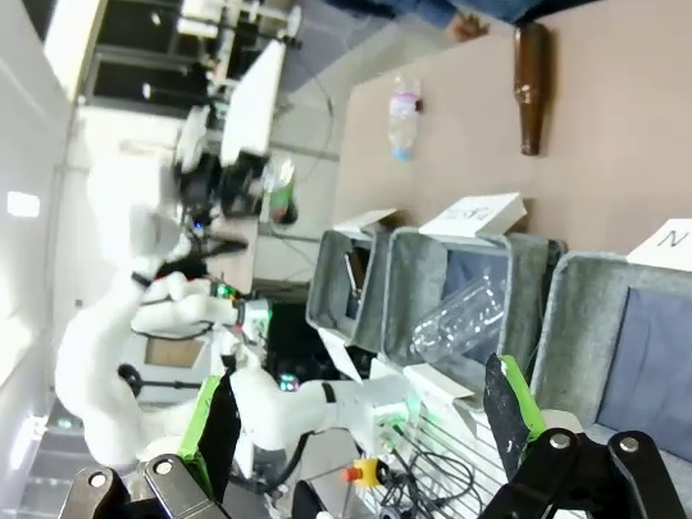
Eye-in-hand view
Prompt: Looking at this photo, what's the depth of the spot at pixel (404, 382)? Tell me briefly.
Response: Maybe 1.06 meters.

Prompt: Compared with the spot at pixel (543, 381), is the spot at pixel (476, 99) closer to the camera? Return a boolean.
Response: False

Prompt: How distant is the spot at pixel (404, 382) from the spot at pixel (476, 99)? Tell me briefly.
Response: About 0.65 meters.

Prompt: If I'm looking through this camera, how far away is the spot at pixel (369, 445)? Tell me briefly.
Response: That's 1.06 meters.

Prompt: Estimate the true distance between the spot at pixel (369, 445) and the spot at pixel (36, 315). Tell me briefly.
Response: It comes to 4.78 meters.

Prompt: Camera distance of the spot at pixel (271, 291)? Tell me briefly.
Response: Close to 2.34 meters.

